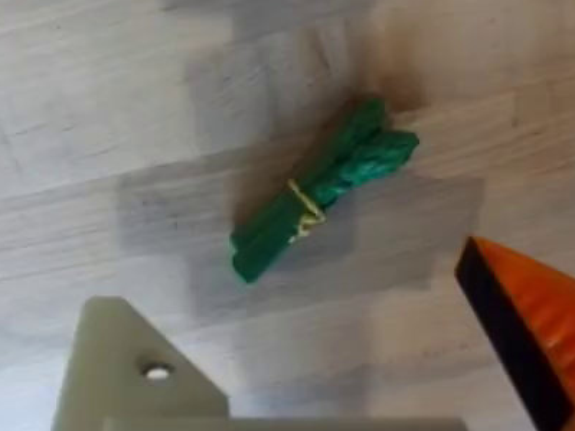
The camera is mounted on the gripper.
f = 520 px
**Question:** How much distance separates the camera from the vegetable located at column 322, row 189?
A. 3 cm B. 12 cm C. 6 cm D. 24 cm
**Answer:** D.

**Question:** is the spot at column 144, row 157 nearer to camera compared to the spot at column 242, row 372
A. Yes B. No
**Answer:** A.

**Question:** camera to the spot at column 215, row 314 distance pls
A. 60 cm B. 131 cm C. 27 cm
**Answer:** C.

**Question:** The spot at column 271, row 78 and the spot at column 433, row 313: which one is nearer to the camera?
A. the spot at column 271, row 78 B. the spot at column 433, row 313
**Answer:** A.

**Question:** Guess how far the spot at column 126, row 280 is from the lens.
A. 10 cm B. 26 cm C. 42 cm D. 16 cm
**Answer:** B.

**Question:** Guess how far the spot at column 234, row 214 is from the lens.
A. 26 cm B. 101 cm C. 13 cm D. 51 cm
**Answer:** A.

